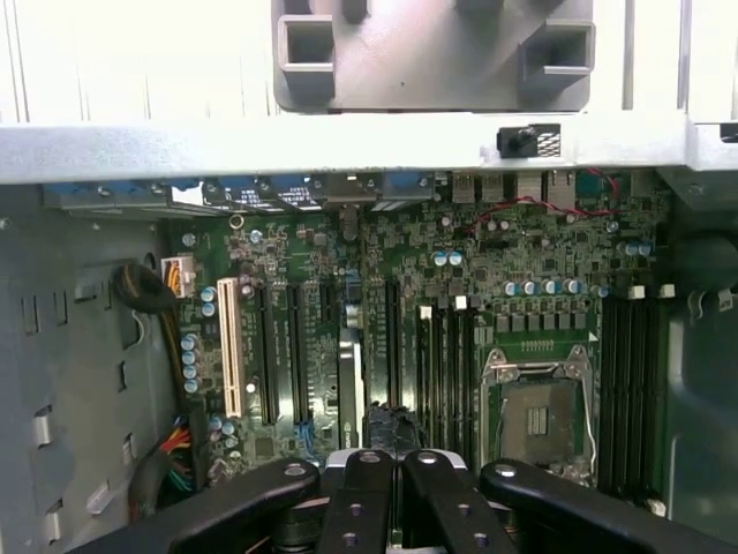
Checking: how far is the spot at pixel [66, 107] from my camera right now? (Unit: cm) 29 centimeters
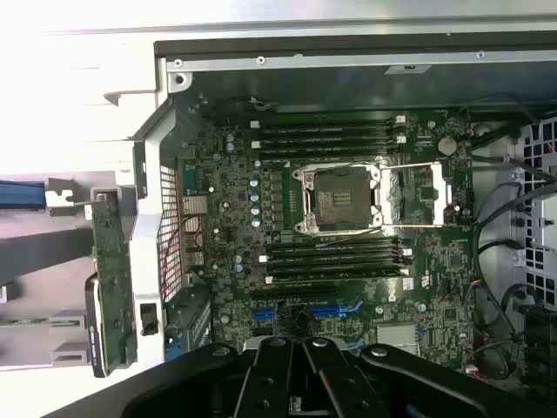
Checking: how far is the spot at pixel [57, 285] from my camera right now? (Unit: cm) 37 centimeters
